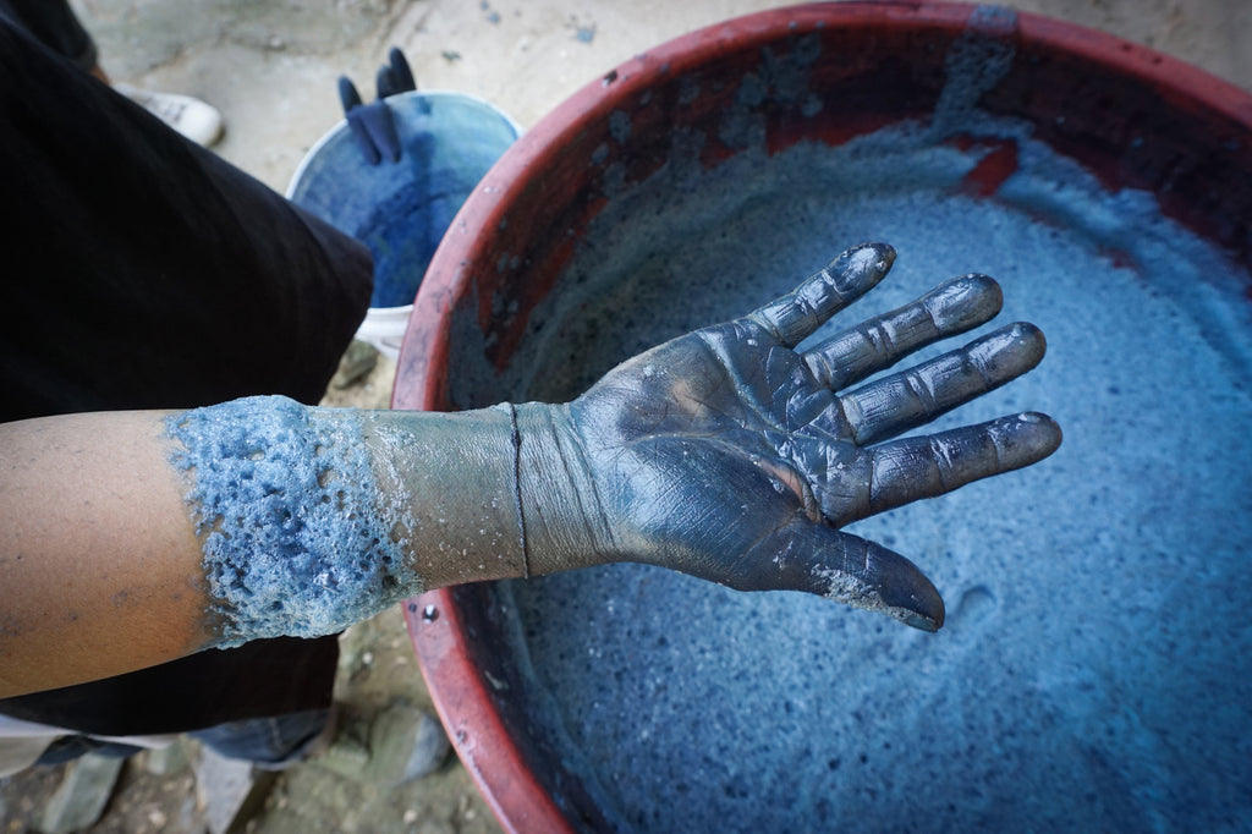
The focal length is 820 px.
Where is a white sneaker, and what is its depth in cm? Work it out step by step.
Location: (177, 113)
Endpoints: (114, 84), (220, 132)
Size in pixels = √((220 - 114)² + (132 - 84)²) = 116 px
Real size ≈ 15.0 cm
Distance = focal length · real size / size in pixels = 820 · 15.0 / 116 = 106.0 cm
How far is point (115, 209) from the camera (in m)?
0.418
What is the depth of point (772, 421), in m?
0.453
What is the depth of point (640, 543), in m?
0.411
